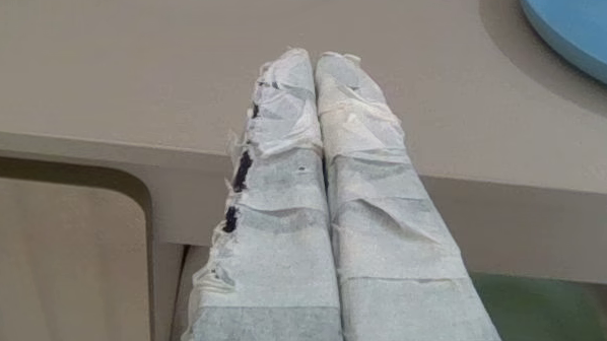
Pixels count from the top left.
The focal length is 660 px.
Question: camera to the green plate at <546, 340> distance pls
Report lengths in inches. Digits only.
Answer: 31.2

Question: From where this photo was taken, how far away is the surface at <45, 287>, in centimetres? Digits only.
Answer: 42.6

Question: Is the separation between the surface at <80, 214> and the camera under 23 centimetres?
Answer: No.

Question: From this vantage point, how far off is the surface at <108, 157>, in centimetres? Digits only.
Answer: 33.7

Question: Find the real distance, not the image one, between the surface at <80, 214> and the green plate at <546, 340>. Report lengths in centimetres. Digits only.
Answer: 60.9

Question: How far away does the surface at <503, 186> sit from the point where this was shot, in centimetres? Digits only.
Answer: 35.9

